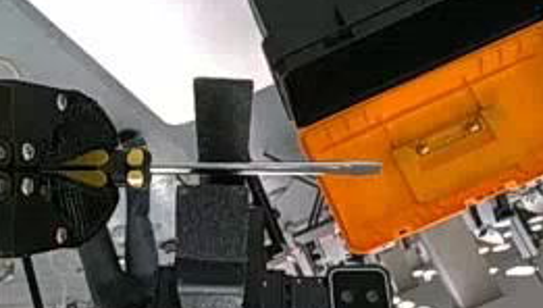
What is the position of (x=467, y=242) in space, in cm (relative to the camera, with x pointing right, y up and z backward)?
(299.3, -136.1, -694.6)

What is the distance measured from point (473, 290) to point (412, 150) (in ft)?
23.21

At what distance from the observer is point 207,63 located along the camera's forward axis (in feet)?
2.08

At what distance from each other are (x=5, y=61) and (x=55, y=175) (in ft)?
5.44

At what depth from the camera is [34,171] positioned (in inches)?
5.42

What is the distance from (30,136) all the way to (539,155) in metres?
0.59

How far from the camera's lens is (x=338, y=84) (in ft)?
1.92

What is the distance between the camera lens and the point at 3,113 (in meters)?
0.13

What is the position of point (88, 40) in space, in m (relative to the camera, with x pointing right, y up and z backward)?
(-0.202, 0.125, -0.494)

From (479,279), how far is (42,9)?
293.88 inches

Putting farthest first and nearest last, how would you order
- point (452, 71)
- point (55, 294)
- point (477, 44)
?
point (55, 294), point (452, 71), point (477, 44)

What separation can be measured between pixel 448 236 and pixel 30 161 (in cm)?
751.0

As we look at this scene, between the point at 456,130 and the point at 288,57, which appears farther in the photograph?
the point at 456,130

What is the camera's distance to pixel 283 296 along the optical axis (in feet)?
1.10

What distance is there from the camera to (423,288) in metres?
7.30

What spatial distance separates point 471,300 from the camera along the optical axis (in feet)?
22.02

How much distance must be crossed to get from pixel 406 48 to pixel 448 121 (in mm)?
113

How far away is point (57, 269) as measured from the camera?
14.116 ft

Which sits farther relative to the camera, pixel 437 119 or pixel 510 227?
pixel 510 227

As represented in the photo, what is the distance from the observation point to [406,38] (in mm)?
587

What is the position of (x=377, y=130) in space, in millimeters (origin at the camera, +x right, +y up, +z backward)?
(143, 32, -619)

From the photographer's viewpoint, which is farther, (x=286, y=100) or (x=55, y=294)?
(x=55, y=294)

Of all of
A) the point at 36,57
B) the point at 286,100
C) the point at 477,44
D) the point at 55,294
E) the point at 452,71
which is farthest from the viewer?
the point at 55,294
